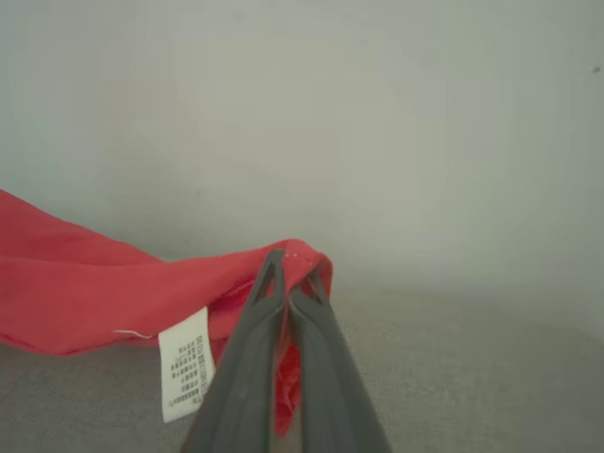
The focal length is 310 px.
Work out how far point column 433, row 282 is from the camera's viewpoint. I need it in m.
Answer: 0.415 m
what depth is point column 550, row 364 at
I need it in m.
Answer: 0.252 m
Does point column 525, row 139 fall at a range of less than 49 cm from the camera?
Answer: Yep
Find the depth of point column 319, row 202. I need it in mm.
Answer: 375 mm
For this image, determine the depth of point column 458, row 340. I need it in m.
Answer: 0.261 m
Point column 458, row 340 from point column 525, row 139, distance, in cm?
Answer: 20.4 cm
